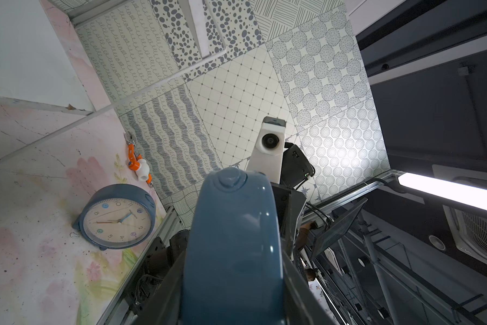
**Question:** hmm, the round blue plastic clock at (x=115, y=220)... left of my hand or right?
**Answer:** left

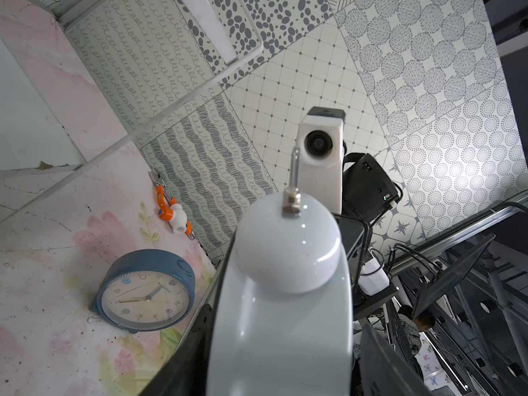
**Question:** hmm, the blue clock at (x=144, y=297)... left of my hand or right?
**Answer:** left

